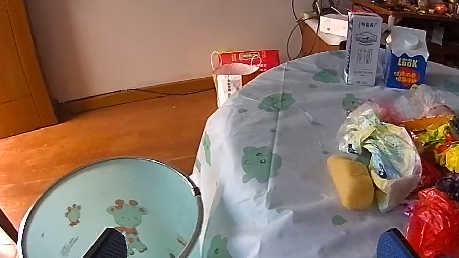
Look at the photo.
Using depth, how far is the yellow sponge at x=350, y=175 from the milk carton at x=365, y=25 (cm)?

~31.9 cm.

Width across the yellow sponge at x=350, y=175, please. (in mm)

~36 mm.

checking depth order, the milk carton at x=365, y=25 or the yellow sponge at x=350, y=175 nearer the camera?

The yellow sponge.

